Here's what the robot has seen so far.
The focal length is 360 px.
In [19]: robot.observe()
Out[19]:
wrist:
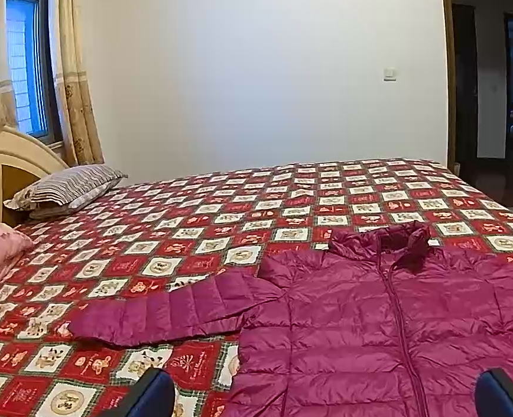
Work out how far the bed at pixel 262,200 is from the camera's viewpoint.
approx. 124.2 centimetres
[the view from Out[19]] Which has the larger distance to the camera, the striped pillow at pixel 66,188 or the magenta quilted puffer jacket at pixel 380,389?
the striped pillow
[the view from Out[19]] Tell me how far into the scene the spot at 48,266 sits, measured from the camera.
approx. 97.1 centimetres
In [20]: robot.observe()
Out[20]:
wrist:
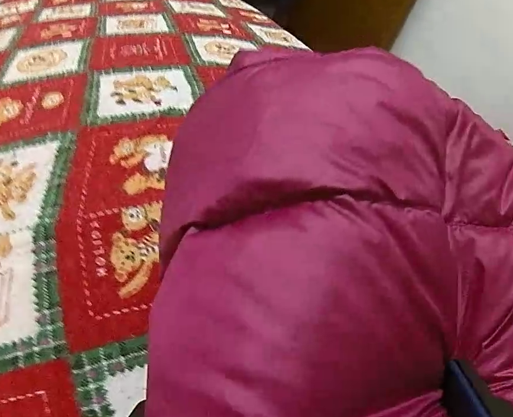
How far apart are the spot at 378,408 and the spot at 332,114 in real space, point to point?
approx. 7.6 centimetres
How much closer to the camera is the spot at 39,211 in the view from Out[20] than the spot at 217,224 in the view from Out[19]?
89.9 centimetres
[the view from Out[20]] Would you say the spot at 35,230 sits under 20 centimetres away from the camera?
yep
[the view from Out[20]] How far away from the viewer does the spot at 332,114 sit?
approx. 9.6 centimetres
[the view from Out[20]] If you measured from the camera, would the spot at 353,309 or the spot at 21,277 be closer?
the spot at 353,309
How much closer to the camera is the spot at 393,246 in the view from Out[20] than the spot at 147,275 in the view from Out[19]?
73.0 centimetres
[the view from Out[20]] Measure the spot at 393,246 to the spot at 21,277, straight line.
approx. 15.1 centimetres
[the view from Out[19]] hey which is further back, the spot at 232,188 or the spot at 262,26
the spot at 262,26
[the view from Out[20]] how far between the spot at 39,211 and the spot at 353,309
approx. 16.5 centimetres
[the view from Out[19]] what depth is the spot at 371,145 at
approx. 258.4 centimetres
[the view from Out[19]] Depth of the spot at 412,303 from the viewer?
approx. 51.1 centimetres
